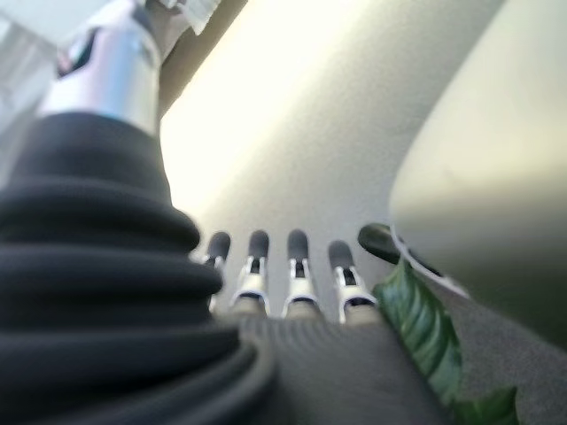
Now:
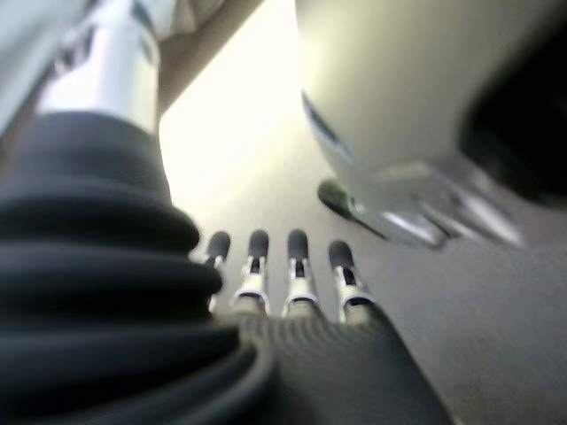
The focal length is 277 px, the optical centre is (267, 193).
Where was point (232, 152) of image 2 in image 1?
[196, 172]
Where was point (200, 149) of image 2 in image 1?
[171, 174]
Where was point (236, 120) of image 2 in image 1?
[198, 147]
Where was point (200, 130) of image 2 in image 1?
[171, 159]
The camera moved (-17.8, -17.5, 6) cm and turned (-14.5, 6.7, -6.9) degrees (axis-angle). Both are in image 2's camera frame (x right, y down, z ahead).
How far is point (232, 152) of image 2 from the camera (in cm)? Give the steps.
Same point in image 1: (196, 172)
Lens distortion: small
With the camera's turn undone = (196, 172) rotated by (14.5, -6.7, 6.9) degrees = (163, 85)
Disparity in x = 163 - 232 = -69 px
Pixels from centre = 163 - 267 = -104 px
Depth = (focal length × move right - pixels from centre × move ahead) / disparity = (277 × (-17.8) - (-104) × 6) / (-69) = (-4930.6 - (-624)) / (-69) = -4306.6 / (-69) = 62.4 cm
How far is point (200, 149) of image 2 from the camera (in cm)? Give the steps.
Same point in image 1: (171, 174)
Lens distortion: small
With the camera's turn undone = (171, 174) rotated by (14.5, -6.7, 6.9) degrees = (134, 83)
Disparity in x = 134 - 200 = -66 px
Pixels from centre = 134 - 267 = -133 px
Depth = (focal length × move right - pixels from centre × move ahead) / disparity = (277 × (-17.8) - (-133) × 6) / (-66) = (-4930.6 - (-798)) / (-66) = -4132.6 / (-66) = 62.6 cm
